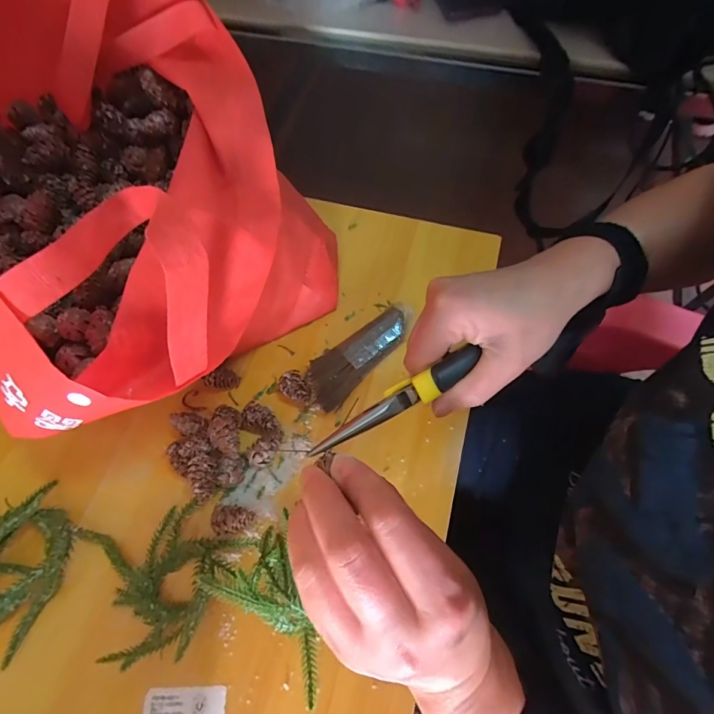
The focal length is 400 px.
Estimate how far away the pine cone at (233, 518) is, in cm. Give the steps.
Edge pixels: (210, 519), (256, 519)
Actual size ≈ 3.7 cm
Size in pixels = 256 - 210 = 46 px
Depth = focal length · actual size / size in pixels = 400 · 3.7 / 46 = 32.2 cm
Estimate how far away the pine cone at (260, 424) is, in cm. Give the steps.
Edge pixels: (241, 413), (283, 434)
Actual size ≈ 4.2 cm
Size in pixels = √((283 - 241)² + (434 - 413)²) = 47 px
Depth = focal length · actual size / size in pixels = 400 · 4.2 / 47 = 35.7 cm
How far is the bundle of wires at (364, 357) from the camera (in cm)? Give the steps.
Edge pixels: (405, 307), (314, 403)
Actual size ≈ 12.5 cm
Size in pixels = √((405 - 314)² + (403 - 307)²) = 132 px
Depth = focal length · actual size / size in pixels = 400 · 12.5 / 132 = 37.9 cm
